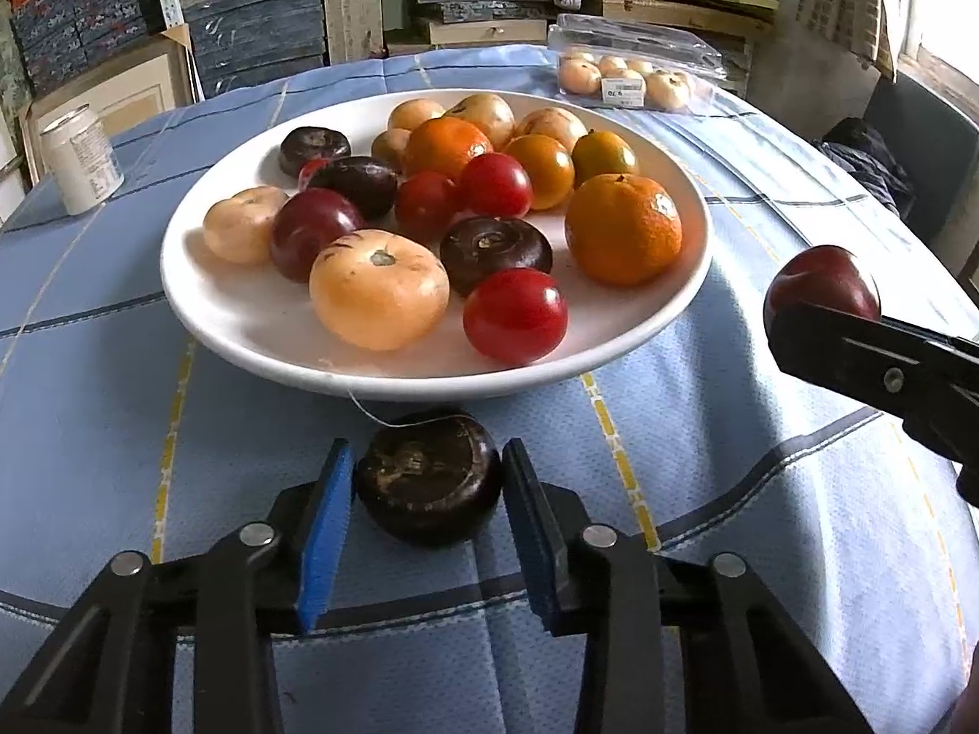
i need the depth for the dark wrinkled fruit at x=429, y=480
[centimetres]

Approximately 11.5 cm

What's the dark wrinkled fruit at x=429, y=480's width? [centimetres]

Approximately 3.9 cm

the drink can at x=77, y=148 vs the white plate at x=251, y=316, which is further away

The drink can

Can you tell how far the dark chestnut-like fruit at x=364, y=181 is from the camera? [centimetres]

Approximately 18.7 cm

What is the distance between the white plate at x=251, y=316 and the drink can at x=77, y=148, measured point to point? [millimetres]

Approximately 289 mm

